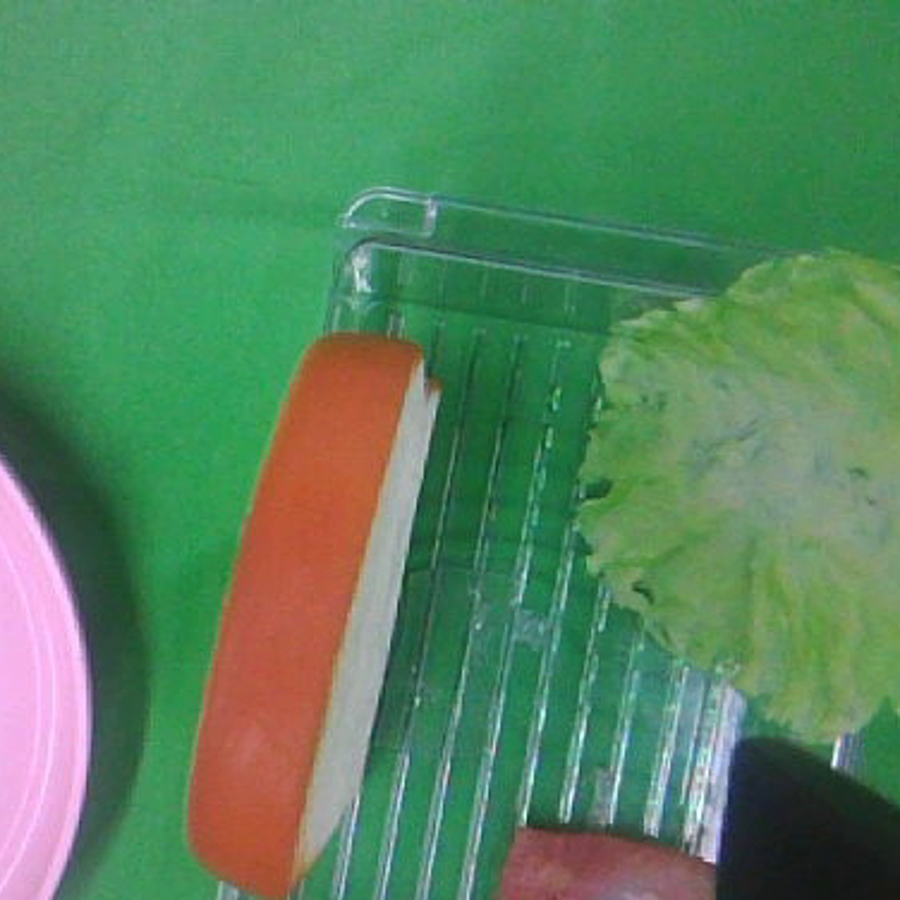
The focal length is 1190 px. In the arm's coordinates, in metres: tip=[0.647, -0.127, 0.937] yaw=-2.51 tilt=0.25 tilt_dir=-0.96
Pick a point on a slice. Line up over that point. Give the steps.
Slice: pixel (290, 700)
Going straight down, the gripper lands at: (283, 679)
Gap right in the image ≈ 0.001 m
Gap up in the image ≈ -0.003 m
Image right, in the arm's axes = (cos(yaw), sin(yaw)) = (cos(-2.51), sin(-2.51)) = (-0.807, -0.590)
Image up, in the arm's axes = (-sin(yaw), cos(yaw)) = (0.590, -0.807)
Move = gap right × image right + gap up × image up = 0.001 × (-0.807, -0.590) + (-0.003) × (0.590, -0.807) = (-0.003, 0.002) m
New position = tip + move = (0.647, -0.127) + (-0.003, 0.002) = (0.644, -0.125) m
Distance to move = √((-0.003)² + 0.002²) = 0.004 m
Lined up already (within 0.02 m)? 0.004 < 0.02, so yes
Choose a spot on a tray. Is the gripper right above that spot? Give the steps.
Tray: pixel (530, 707)
Going straight down, the gripper lands at: (283, 679)
Gap right in the image ≈ 0.069 m
Gap up in the image ≈ -0.037 m
Image right, in the arm's axes = (cos(yaw), sin(yaw)) = (cos(-2.51), sin(-2.51)) = (-0.807, -0.590)
Image up, in the arm's axes = (-sin(yaw), cos(yaw)) = (0.590, -0.807)
Move = gap right × image right + gap up × image up = 0.069 × (-0.807, -0.590) + (-0.037) × (0.590, -0.807) = (-0.078, -0.011) m
New position = tip + move = (0.647, -0.127) + (-0.078, -0.011) = (0.569, -0.138) m
Distance to move = √((-0.078)² + (-0.011)²) = 0.079 m
Lined up (within 0.02 m)? 0.079 ≥ 0.02, so no
